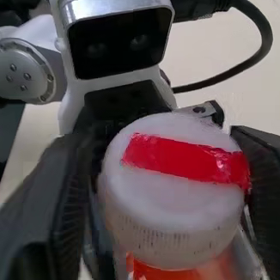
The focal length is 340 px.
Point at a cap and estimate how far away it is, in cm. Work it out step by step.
Location: (171, 174)
Endpoints: (151, 265), (191, 117)
Apparent size = √((191 - 151)² + (265 - 117)²) = 153 px
Actual size ≈ 4.0 cm
Depth = focal length · actual size / apparent size = 340 · 4.0 / 153 = 8.9 cm
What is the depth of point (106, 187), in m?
0.09
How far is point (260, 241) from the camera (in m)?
0.08
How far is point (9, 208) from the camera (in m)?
0.07
